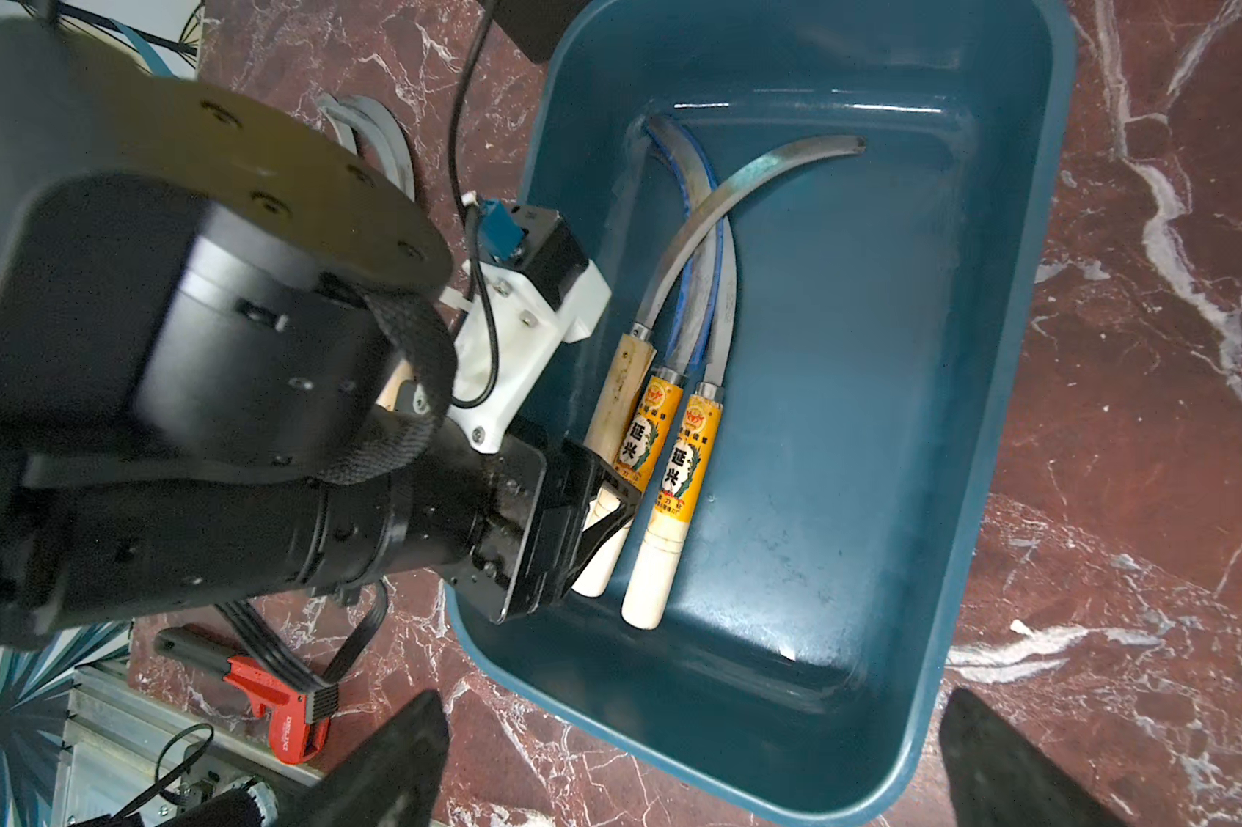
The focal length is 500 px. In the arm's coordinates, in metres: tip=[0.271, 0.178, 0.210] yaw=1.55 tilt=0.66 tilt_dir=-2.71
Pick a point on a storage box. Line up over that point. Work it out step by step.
Storage box: at (850, 457)
Spot straight below the gripper: (802, 573)
Error right in the picture ≈ 0.028 m
Error up in the picture ≈ 0.061 m
Picture right, in the arm's axes = (cos(yaw), sin(yaw)) = (cos(1.55), sin(1.55)) = (0.021, 1.000)
Picture up, in the arm's axes = (-sin(yaw), cos(yaw)) = (-1.000, 0.021)
Move = error right × picture right + error up × picture up = 0.028 × (0.021, 1.000) + 0.061 × (-1.000, 0.021) = (-0.060, 0.029) m
Target = tip + move = (0.271, 0.178) + (-0.060, 0.029) = (0.211, 0.207) m
Distance to move = √((-0.060)² + 0.029²) = 0.067 m
Lined up to begin with (within 0.02 m)? 0.067 ≥ 0.02, so no
